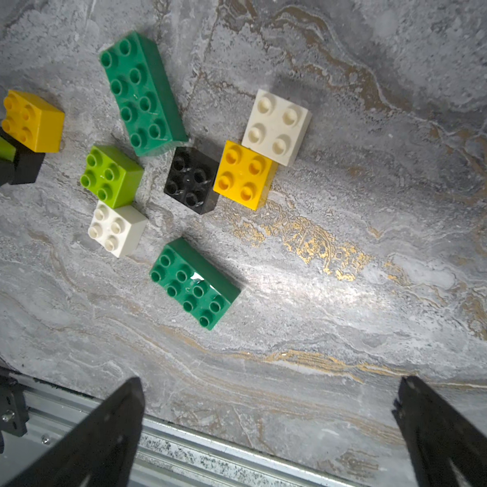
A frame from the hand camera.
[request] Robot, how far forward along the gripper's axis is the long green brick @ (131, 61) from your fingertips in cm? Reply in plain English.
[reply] About 14.0 centimetres, forward only.
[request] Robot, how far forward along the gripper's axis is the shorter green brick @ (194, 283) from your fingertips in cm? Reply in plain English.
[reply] About 10.5 centimetres, forward only.
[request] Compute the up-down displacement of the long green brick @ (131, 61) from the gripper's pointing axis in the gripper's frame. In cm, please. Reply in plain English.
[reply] Roughly 10.4 centimetres up.
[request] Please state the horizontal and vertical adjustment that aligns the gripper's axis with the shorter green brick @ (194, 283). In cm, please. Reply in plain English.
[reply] Go 6.2 centimetres left and 3.1 centimetres down.
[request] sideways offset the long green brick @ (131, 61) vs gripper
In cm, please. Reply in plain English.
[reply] My estimate is 9.4 centimetres left.
